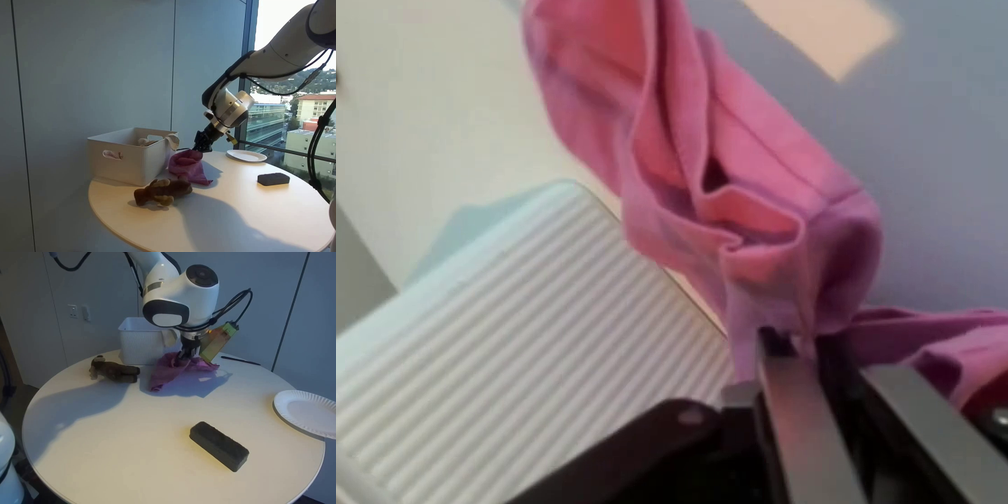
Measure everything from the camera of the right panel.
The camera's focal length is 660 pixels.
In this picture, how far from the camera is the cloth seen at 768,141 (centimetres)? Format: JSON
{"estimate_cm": 15.3}
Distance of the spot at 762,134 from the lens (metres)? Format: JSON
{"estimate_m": 0.153}
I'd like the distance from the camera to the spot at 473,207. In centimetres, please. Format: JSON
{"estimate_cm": 35.9}
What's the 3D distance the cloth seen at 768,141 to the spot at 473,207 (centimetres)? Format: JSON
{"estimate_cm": 24.4}
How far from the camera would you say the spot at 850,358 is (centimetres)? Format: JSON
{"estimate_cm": 15.0}
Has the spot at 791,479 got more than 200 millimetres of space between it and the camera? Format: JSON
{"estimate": false}
